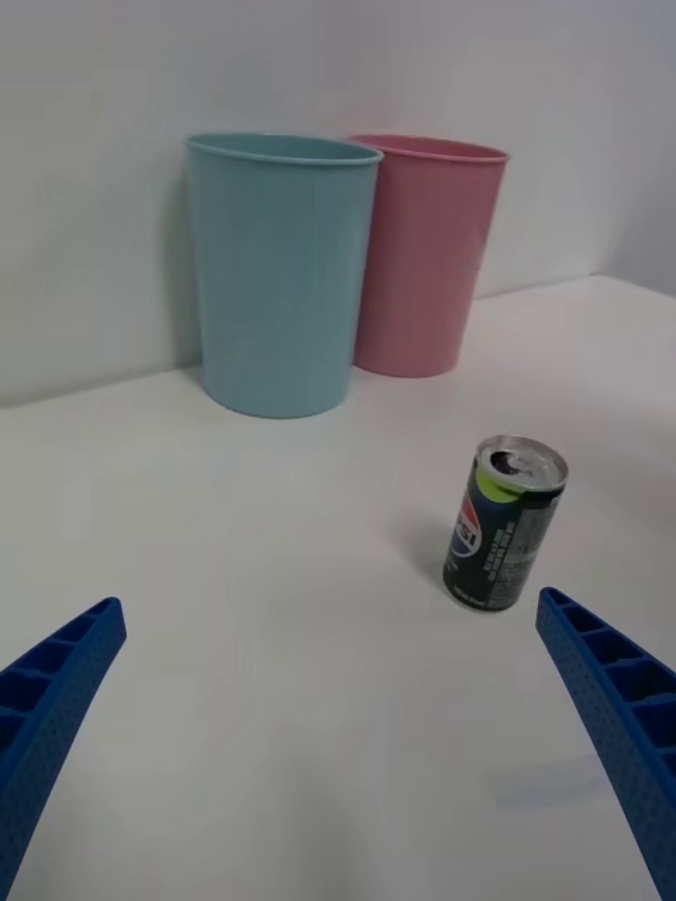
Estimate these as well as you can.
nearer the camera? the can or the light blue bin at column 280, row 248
the can
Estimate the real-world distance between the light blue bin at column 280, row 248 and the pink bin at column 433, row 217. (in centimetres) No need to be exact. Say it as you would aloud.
seventeen centimetres
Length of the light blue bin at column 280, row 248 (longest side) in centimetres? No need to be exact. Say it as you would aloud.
twenty-seven centimetres
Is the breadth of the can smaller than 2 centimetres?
no
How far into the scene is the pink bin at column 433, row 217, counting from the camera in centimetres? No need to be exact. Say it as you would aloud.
fifty-two centimetres
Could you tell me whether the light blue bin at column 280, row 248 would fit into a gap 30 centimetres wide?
yes
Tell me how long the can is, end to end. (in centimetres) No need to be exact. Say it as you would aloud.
eleven centimetres
